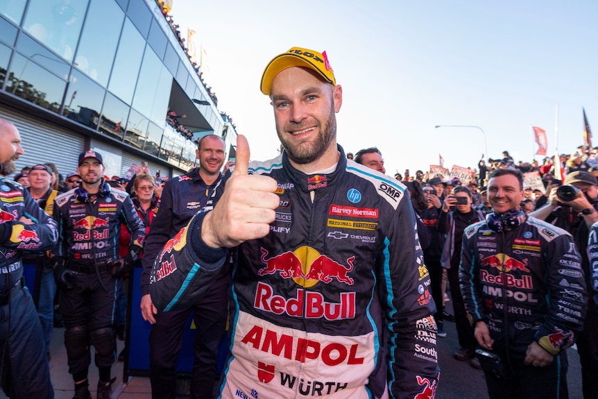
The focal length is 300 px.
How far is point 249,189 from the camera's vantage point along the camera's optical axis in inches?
39.0

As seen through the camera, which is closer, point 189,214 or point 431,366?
point 431,366

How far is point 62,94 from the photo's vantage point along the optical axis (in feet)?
29.6

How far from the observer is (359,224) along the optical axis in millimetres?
1495

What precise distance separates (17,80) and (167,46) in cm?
967

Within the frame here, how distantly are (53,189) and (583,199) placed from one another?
776 centimetres

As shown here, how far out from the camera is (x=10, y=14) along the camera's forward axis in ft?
22.9

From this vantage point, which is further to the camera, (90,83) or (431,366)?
(90,83)

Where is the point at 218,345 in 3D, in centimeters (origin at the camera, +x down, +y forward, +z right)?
(148, 299, -82)

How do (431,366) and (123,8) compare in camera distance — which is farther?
(123,8)

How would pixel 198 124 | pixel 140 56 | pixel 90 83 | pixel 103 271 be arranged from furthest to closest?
pixel 198 124 → pixel 140 56 → pixel 90 83 → pixel 103 271

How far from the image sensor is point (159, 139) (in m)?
17.2

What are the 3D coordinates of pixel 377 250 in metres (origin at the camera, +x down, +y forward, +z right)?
(0.26, 1.50, 0.40)

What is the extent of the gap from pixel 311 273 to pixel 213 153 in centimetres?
246

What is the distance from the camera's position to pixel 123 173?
1441 centimetres

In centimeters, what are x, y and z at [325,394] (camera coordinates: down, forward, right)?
(89, 136, 12)

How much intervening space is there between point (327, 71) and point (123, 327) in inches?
196

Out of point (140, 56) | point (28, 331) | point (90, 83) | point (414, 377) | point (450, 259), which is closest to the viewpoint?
point (414, 377)

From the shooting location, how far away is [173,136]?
19672 millimetres

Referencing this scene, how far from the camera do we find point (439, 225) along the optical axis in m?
5.00

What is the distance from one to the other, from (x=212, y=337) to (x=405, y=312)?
2.26m

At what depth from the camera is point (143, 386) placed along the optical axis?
3416mm

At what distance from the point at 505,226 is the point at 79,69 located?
12109 mm
